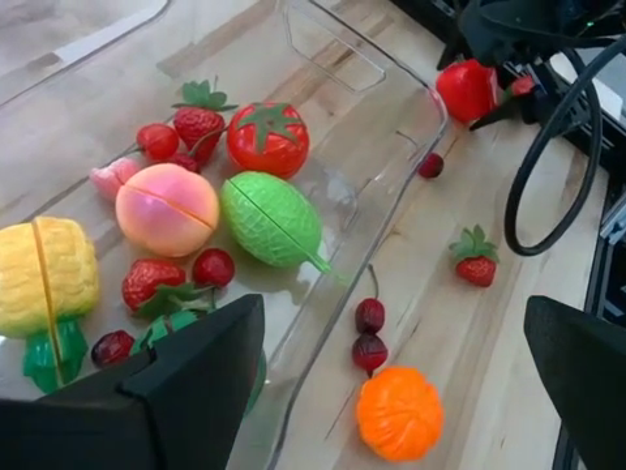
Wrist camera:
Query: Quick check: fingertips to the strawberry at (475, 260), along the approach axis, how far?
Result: 0.201 metres.
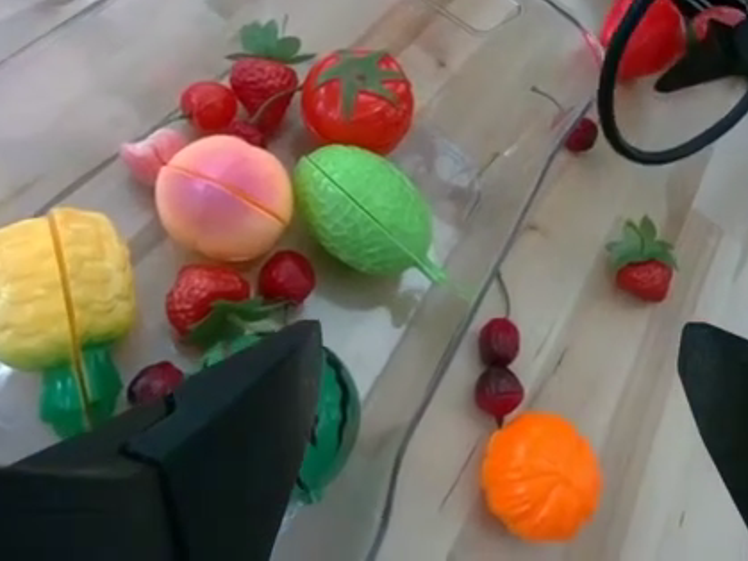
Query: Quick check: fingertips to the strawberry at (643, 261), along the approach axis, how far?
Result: 0.200 metres.
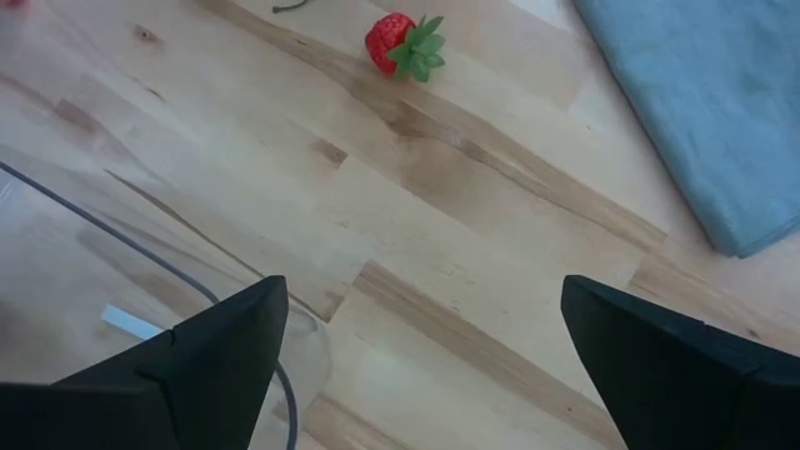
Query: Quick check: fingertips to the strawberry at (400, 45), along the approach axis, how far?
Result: 0.141 metres.
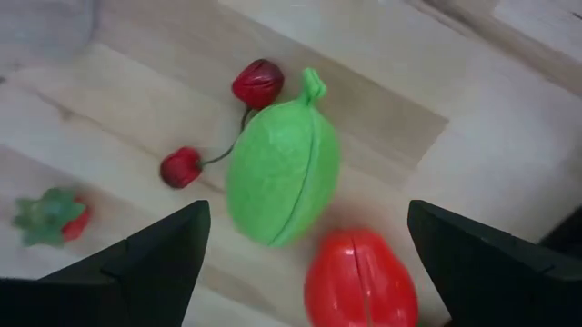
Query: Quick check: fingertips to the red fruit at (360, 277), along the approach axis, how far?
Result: 0.017 metres.
